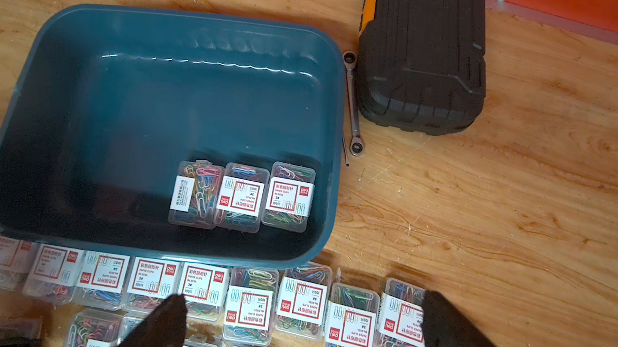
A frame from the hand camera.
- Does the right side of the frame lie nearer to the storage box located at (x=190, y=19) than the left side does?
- No
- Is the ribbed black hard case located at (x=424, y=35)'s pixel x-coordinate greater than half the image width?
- Yes
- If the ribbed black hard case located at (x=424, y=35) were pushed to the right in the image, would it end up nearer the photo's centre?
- No
